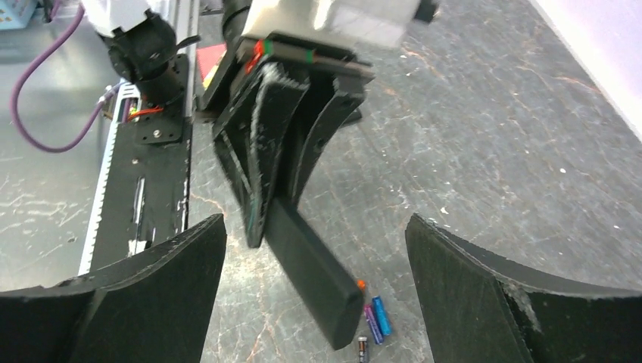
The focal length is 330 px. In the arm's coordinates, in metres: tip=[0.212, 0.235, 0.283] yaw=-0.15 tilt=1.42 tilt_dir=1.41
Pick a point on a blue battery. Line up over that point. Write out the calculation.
Blue battery: at (378, 304)
Spot straight below the gripper: (315, 238)
Offset right in the picture ≈ 0.077 m
Offset up in the picture ≈ 0.009 m (measured parallel to the ground, though from here the point appears below the landing spot)
Picture right, in the arm's axes = (cos(yaw), sin(yaw)) = (cos(-0.15), sin(-0.15)) = (0.989, -0.149)
Picture up, in the arm's axes = (-sin(yaw), cos(yaw)) = (0.149, 0.989)
Move = offset right × picture right + offset up × picture up = 0.077 × (0.989, -0.149) + 0.009 × (0.149, 0.989) = (0.077, -0.003) m
New position = tip + move = (0.212, 0.235) + (0.077, -0.003) = (0.289, 0.232) m
Distance to move = √(0.077² + (-0.003)²) = 0.077 m
Already lined up (within 0.02 m)? 0.077 ≥ 0.02, so no
